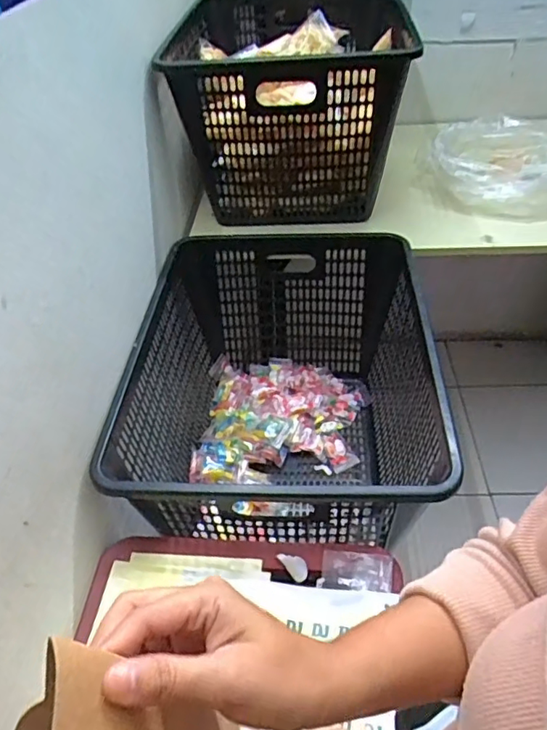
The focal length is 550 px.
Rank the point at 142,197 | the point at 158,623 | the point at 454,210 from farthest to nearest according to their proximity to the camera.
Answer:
the point at 454,210 > the point at 142,197 > the point at 158,623

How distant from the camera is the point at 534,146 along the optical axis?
118.0 cm

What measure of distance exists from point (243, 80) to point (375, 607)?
2.611 ft

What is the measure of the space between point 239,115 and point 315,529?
0.69 m

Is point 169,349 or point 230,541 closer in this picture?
point 230,541

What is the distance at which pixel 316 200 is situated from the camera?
1.07 meters

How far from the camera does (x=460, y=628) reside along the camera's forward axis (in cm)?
30.5

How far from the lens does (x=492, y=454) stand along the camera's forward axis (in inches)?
79.92

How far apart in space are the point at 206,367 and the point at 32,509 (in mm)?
618

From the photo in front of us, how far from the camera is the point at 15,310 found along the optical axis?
50.2 cm

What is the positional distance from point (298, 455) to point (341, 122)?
0.60 meters

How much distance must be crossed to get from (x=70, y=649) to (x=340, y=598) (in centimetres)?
48.6

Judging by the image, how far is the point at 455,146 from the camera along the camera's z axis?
3.723ft

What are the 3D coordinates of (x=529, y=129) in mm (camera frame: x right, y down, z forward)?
(562, -516, 1198)

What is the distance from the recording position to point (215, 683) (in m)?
0.22

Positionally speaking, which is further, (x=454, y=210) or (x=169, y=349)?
(x=454, y=210)

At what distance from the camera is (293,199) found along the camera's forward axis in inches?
41.99

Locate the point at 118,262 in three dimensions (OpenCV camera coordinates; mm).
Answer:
(-224, -149, 791)

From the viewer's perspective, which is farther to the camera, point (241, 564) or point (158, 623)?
point (241, 564)

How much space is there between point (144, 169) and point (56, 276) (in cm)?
40.1

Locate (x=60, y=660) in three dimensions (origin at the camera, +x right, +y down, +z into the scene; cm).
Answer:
(-7.9, 10.9, 20.2)

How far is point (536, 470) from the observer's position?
205.1 cm

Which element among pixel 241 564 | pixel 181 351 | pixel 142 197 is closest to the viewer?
pixel 241 564
